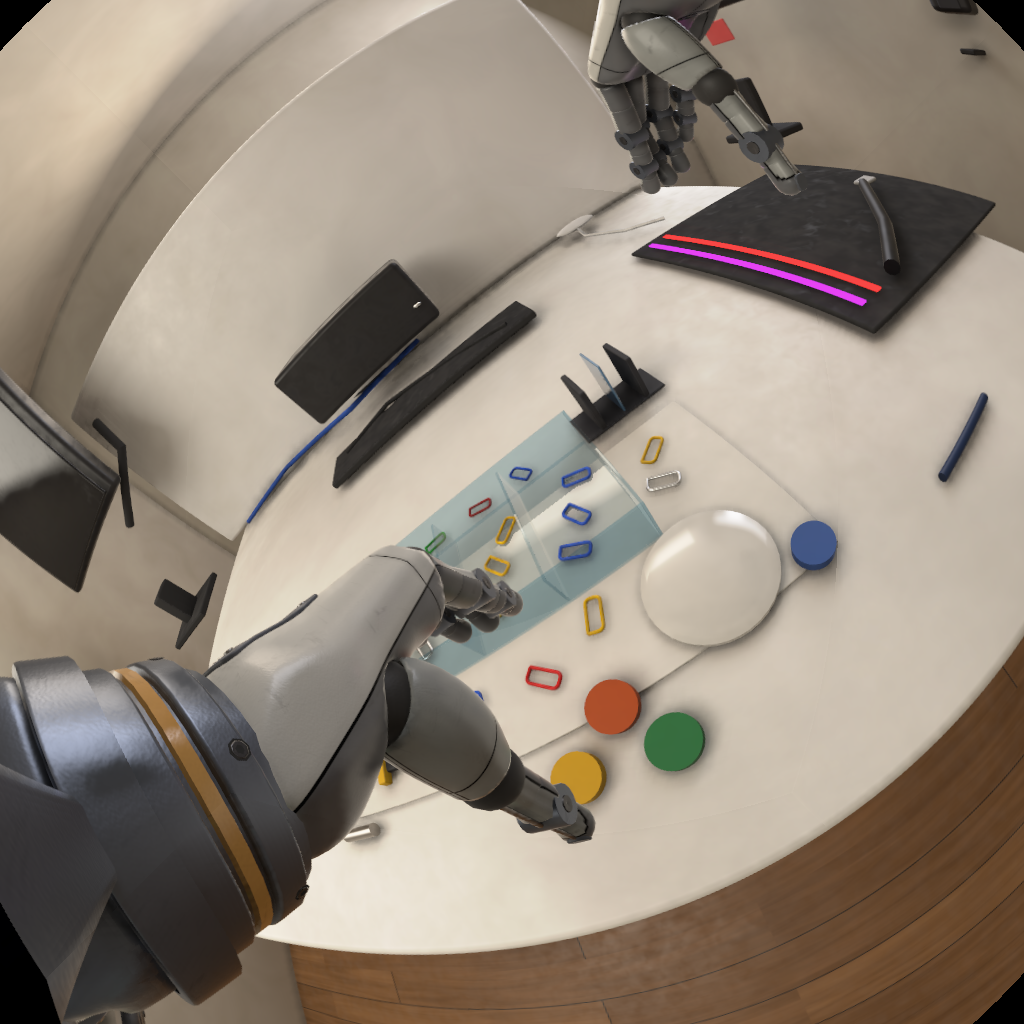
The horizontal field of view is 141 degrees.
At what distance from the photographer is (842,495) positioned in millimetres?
267

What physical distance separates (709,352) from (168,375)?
4.820 feet

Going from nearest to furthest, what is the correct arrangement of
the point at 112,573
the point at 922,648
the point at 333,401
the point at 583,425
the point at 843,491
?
1. the point at 922,648
2. the point at 843,491
3. the point at 583,425
4. the point at 333,401
5. the point at 112,573

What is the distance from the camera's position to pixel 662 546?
13.47 inches

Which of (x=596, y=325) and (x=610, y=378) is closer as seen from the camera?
(x=610, y=378)

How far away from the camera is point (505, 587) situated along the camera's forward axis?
20.4 cm

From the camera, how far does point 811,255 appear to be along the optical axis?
40.2 cm

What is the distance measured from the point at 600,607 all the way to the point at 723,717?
0.144 m

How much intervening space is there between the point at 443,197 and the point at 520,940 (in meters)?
1.446

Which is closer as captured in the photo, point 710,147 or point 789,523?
point 789,523

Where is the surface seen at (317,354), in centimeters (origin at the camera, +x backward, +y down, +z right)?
(-86.4, -37.4, -46.2)

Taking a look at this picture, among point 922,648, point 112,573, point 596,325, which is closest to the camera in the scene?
point 922,648

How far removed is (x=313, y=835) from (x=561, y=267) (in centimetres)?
110.4

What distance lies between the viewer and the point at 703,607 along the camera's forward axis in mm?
290

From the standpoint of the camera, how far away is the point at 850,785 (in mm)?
159

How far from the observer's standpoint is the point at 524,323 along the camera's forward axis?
77.4 centimetres

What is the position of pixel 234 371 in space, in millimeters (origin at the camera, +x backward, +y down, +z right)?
(-1050, -441, -871)

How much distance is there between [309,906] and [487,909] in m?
0.297

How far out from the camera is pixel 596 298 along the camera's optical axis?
0.702 m

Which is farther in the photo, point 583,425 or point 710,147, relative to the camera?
point 710,147

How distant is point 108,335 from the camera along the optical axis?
2.611 feet

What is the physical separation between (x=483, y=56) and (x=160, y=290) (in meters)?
1.167

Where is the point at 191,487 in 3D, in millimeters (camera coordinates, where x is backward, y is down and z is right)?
(-1217, -91, -1186)
